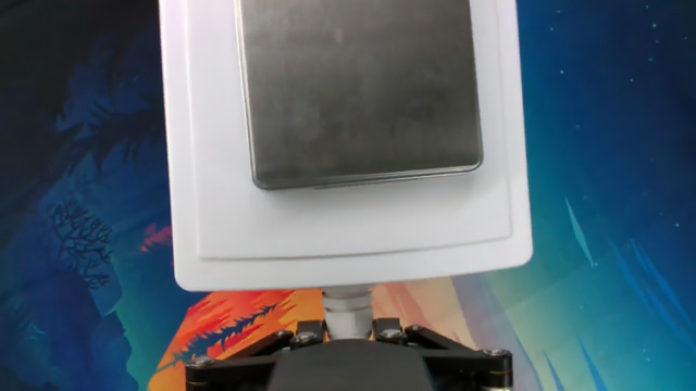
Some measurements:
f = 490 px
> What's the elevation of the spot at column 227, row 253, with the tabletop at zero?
7.8 in.
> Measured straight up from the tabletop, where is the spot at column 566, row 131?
0.0 in.
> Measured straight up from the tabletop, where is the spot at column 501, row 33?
7.8 in.
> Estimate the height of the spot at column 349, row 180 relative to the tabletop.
8.2 in.
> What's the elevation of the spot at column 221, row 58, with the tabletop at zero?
7.9 in.
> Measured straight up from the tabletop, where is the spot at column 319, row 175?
8.2 in.
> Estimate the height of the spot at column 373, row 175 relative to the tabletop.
8.3 in.
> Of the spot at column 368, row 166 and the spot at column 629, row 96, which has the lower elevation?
The spot at column 629, row 96.
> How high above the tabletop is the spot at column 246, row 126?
7.9 in.
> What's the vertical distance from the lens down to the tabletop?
16.7 in.
